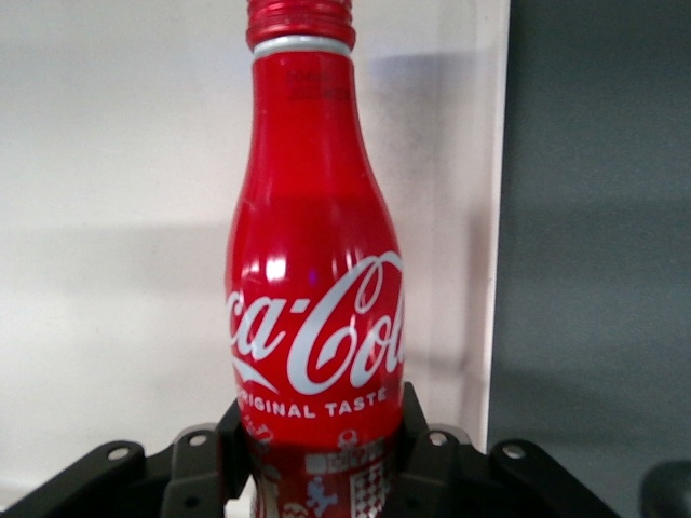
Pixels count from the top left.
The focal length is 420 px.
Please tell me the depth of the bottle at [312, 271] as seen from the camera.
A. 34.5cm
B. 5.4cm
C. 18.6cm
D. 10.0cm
D
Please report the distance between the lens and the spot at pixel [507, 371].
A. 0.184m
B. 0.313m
A
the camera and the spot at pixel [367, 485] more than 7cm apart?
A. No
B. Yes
B
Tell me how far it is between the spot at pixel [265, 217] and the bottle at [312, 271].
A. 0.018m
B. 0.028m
A
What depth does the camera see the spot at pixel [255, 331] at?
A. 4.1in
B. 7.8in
A
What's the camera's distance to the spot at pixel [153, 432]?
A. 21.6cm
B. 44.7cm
A
